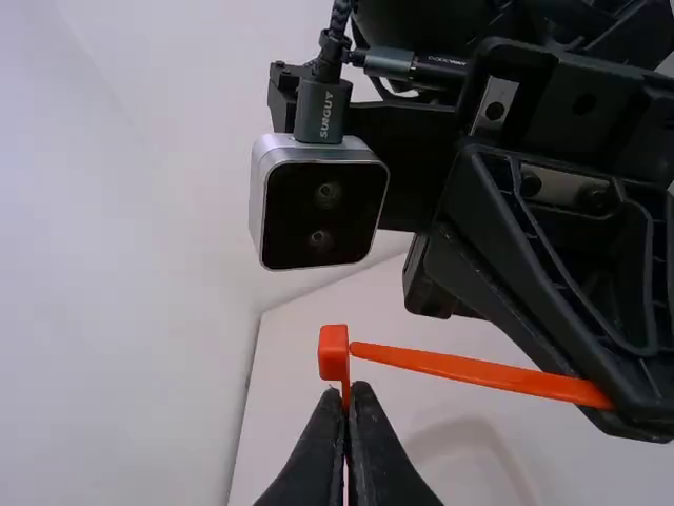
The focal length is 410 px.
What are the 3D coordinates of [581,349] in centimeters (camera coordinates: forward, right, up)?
(8.7, 5.0, -2.0)

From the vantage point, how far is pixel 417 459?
0.506m

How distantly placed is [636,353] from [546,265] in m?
0.027

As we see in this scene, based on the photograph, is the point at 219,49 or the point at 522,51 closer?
the point at 522,51

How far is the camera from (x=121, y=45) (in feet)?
2.538

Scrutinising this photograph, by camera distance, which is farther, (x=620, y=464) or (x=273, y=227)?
(x=620, y=464)

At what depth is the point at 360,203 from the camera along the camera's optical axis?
0.452 feet

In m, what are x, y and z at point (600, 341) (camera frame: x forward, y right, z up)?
(0.087, 0.054, -0.018)

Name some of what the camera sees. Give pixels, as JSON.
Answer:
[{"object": "cable tie", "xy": [463, 371]}]

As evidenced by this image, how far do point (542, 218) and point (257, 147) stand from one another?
91 mm

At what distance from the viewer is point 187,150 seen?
34.08 inches

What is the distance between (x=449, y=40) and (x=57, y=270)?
1.770 feet

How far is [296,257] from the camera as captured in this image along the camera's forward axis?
5.56 inches

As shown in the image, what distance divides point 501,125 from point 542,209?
3.3cm

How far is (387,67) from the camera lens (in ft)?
0.527

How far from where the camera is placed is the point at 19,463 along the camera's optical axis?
37.7 centimetres

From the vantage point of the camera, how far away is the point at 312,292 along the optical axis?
1.019 metres

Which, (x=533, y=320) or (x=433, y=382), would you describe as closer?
(x=533, y=320)
